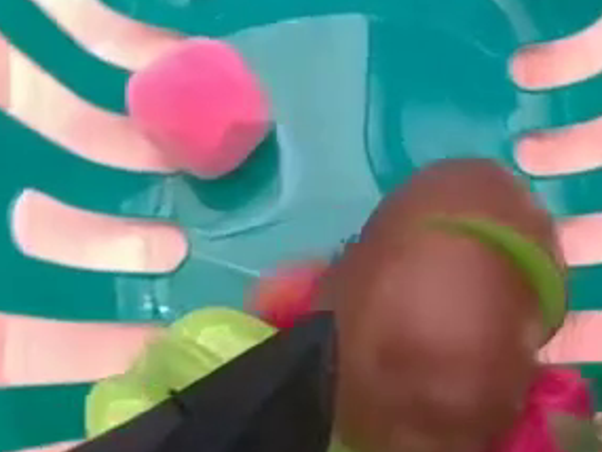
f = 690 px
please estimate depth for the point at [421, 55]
Looks like 19.4cm.
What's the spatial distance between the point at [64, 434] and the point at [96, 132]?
roughly 6.9cm
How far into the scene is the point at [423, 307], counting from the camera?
Somewhere near 11.9cm.
